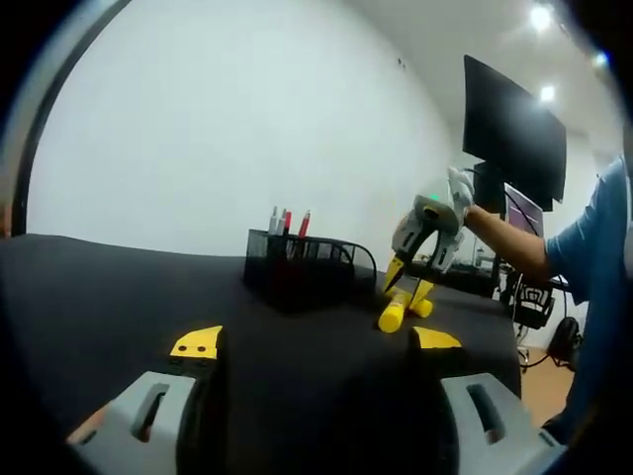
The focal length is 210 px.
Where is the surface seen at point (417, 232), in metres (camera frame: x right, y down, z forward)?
(0.147, -0.008, 0.295)

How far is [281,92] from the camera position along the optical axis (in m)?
0.60

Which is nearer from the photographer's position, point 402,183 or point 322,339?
point 322,339

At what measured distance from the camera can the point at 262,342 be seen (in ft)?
0.58

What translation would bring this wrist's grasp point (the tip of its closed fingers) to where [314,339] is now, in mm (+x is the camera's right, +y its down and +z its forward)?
(-5, 58, 78)

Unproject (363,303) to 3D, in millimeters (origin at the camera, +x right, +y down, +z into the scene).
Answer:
(75, 117, 354)

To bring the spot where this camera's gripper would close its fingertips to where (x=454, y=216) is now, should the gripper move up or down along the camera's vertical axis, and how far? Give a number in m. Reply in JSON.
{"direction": "up", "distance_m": 0.077}

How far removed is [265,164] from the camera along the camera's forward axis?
62.6cm

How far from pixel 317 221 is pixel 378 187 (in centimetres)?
41.8

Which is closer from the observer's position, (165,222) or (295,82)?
(165,222)

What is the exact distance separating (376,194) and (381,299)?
0.73m

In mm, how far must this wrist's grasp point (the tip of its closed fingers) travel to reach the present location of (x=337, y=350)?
89

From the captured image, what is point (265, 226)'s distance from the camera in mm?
661

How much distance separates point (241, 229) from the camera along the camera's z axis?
1.989 feet

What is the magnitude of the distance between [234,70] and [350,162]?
60.6cm

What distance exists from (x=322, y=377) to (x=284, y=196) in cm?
61.8

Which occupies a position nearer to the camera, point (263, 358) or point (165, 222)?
point (263, 358)

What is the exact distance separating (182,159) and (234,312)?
0.46m

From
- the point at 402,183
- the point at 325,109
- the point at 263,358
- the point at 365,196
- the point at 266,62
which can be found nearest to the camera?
the point at 263,358

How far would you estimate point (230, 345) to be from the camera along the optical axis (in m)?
0.16

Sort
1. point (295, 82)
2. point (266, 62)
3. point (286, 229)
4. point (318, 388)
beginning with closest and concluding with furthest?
1. point (318, 388)
2. point (286, 229)
3. point (266, 62)
4. point (295, 82)

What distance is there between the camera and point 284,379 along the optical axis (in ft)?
0.43

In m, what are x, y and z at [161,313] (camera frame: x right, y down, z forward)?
(-0.175, 0.083, 0.169)

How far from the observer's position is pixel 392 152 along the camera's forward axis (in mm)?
1065

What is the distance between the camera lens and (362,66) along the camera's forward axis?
0.84 metres

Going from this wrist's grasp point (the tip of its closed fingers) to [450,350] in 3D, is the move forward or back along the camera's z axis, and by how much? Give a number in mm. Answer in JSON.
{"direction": "back", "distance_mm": 44}

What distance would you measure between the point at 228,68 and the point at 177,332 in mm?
718
